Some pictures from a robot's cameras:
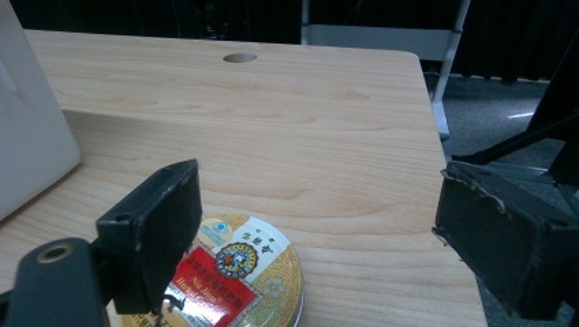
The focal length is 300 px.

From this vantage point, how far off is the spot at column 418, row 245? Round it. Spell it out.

Sixteen centimetres

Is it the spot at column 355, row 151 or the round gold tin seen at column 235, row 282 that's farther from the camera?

The spot at column 355, row 151

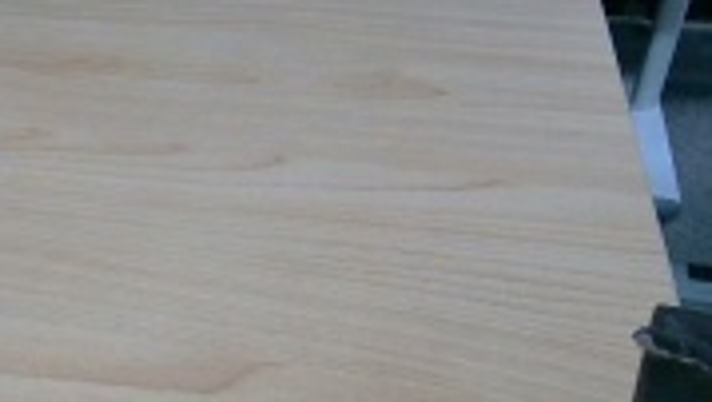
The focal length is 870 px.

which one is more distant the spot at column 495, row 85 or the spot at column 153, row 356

The spot at column 495, row 85

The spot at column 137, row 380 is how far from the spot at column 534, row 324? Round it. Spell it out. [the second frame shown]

Ten centimetres

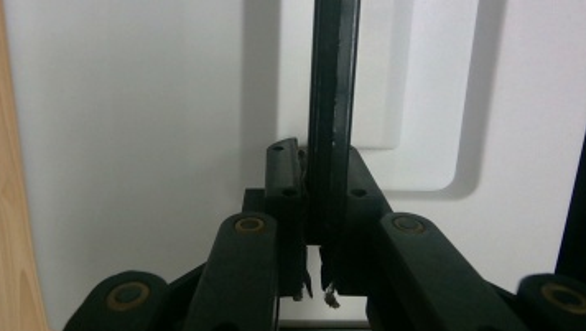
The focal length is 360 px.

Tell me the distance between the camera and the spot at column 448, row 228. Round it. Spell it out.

Nineteen centimetres

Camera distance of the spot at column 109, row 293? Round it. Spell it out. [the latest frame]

Six centimetres

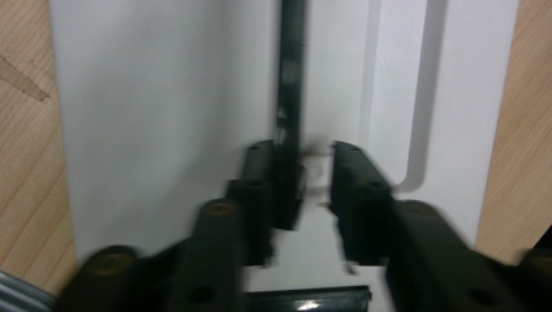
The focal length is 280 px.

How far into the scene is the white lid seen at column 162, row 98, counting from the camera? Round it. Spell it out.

Ten centimetres

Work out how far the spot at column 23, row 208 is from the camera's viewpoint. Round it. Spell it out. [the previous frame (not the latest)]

Twenty-nine centimetres

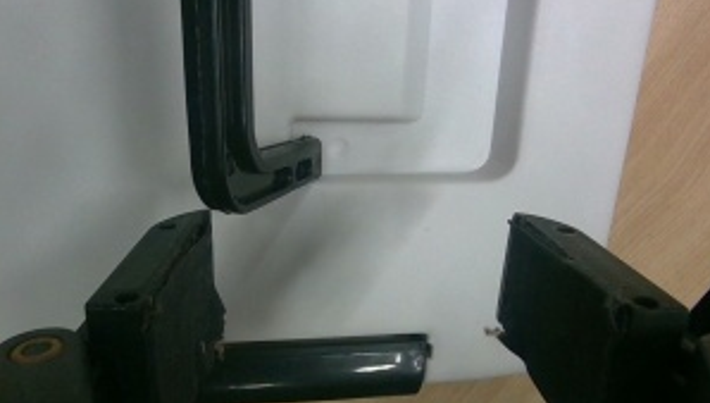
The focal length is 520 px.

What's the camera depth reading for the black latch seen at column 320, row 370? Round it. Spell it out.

Fourteen centimetres

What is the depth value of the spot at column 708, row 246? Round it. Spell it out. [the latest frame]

Nineteen centimetres

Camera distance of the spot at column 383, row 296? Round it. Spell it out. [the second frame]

Twenty-two centimetres

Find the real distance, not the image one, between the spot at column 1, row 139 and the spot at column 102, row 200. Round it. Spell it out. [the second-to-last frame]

Six centimetres

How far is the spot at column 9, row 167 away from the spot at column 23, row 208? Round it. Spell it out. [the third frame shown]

Four centimetres

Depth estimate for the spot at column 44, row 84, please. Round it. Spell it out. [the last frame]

Eleven centimetres

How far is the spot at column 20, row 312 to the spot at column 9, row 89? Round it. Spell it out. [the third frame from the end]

Twenty centimetres

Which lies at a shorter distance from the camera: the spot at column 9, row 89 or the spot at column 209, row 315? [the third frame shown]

The spot at column 209, row 315

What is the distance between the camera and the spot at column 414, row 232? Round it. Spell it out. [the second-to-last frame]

Six centimetres

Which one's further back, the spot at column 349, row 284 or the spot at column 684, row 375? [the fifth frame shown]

The spot at column 349, row 284

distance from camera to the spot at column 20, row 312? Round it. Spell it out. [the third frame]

Thirty-two centimetres

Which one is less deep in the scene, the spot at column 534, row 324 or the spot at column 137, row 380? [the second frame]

The spot at column 137, row 380

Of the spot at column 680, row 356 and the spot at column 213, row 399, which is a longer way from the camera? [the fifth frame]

The spot at column 213, row 399

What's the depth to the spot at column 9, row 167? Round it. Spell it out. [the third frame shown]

Twenty-nine centimetres

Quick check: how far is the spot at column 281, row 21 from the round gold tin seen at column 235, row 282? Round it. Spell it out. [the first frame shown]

One hundred eighty-one centimetres

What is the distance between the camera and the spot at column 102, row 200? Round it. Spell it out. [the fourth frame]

Eleven centimetres

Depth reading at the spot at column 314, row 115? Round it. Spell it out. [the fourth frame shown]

Eleven centimetres

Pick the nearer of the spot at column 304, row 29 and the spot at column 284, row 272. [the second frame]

The spot at column 284, row 272

